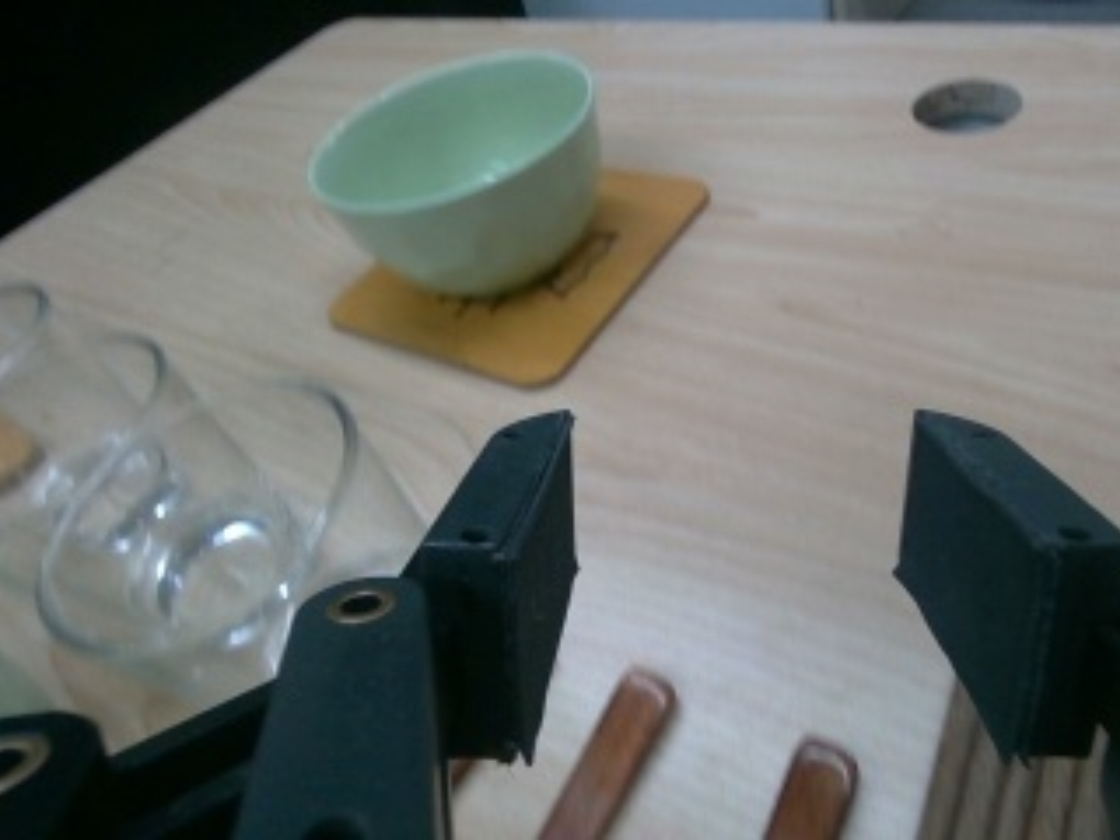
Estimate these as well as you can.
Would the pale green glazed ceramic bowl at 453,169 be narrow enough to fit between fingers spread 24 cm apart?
yes
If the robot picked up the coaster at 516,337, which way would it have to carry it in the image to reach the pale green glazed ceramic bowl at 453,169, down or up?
up
